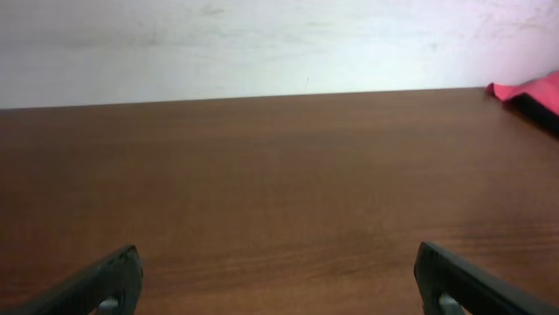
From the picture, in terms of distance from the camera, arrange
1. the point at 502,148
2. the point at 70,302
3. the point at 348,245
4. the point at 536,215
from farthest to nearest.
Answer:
the point at 502,148
the point at 536,215
the point at 348,245
the point at 70,302

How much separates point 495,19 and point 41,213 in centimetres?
84.6

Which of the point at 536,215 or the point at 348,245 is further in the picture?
the point at 536,215

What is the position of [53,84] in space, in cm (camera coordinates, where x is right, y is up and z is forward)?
(-44.7, 14.5, 55.2)

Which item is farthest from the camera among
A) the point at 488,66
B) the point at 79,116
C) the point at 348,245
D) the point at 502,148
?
the point at 488,66

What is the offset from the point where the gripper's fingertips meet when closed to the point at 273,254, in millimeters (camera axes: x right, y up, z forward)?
(-7, -70, 213)

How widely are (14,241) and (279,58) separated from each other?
493mm

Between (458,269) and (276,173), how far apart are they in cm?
34.6

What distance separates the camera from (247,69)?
58.0 cm

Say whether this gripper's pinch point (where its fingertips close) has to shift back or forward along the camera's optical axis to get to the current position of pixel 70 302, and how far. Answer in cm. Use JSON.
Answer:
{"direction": "back", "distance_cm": 3.1}

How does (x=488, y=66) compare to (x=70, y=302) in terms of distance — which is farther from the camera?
(x=488, y=66)

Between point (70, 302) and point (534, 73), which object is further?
point (534, 73)

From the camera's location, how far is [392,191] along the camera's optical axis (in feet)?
1.273

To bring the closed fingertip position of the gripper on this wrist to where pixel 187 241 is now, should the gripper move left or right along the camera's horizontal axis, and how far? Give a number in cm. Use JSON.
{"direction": "left", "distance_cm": 10.5}

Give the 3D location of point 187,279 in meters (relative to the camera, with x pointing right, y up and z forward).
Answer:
(-0.094, -0.122, 0.284)

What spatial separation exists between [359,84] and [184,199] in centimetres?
45.0

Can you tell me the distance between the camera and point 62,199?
14.65 inches

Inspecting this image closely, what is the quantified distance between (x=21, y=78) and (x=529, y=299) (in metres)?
0.754

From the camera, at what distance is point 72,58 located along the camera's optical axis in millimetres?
528

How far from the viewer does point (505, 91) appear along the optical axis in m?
0.632

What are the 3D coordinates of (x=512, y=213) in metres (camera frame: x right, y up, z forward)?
(0.294, -0.070, 0.357)

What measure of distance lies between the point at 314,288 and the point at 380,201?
154 millimetres

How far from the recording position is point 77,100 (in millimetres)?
576

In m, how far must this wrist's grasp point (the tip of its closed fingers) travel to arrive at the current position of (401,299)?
0.232

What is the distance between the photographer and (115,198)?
0.374 metres

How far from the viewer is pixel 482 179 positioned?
0.408m

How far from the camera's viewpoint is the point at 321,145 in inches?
18.64
